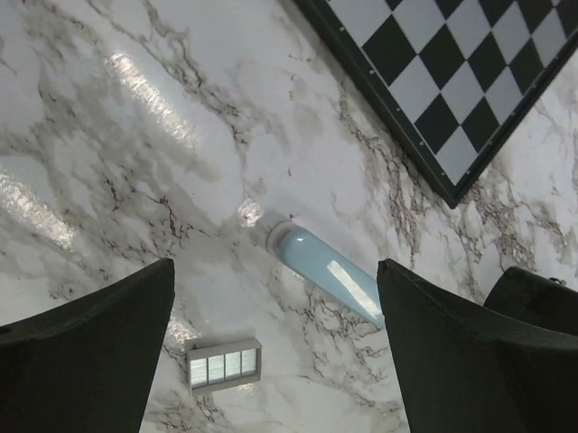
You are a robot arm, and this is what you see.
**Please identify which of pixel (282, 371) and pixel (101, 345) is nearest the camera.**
Of pixel (101, 345) and pixel (282, 371), the one nearer the lens is pixel (101, 345).

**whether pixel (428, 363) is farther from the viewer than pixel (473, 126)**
no

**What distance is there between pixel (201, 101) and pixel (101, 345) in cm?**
The distance separating pixel (201, 101) and pixel (101, 345) is roughly 17.5 cm.

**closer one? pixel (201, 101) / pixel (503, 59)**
Of pixel (201, 101) and pixel (503, 59), nearest the camera position is pixel (201, 101).

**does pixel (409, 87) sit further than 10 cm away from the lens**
yes

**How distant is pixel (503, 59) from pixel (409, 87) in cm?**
The distance separating pixel (409, 87) and pixel (503, 59) is roughly 10.4 cm.

